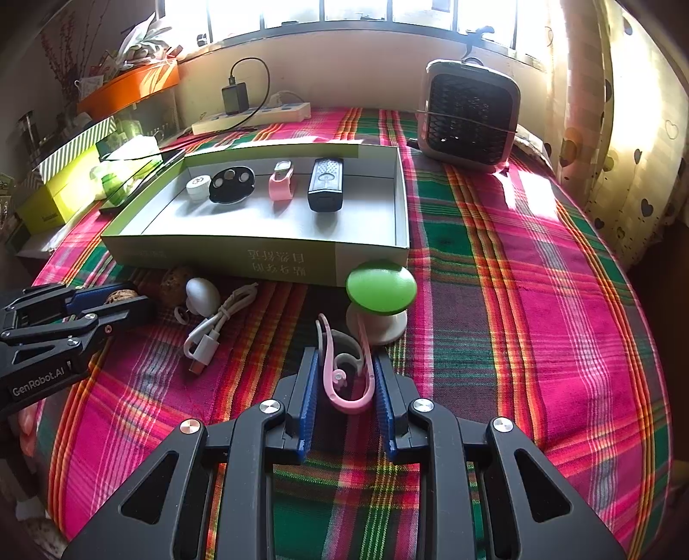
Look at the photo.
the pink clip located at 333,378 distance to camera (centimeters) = 11
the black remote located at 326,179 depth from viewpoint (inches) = 8
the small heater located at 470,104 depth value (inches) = 8
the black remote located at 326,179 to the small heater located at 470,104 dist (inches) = 7
